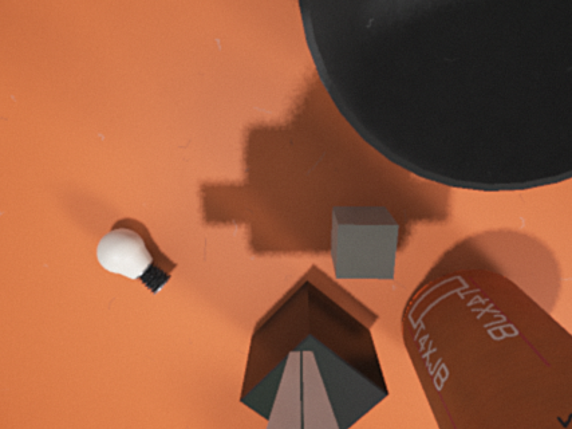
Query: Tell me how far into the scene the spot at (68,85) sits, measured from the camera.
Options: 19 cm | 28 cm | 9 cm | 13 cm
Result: 19 cm
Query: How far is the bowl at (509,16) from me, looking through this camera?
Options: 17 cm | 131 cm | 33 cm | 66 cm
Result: 17 cm
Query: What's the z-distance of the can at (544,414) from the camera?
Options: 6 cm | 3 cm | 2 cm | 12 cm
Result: 12 cm
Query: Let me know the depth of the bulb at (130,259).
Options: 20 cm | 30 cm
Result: 20 cm
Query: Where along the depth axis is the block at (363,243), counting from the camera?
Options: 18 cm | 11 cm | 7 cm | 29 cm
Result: 18 cm
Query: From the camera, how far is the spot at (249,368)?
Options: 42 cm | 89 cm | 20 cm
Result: 20 cm
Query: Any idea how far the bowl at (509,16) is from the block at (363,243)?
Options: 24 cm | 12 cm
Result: 12 cm
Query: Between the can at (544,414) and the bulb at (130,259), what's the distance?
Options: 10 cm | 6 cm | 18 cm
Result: 18 cm
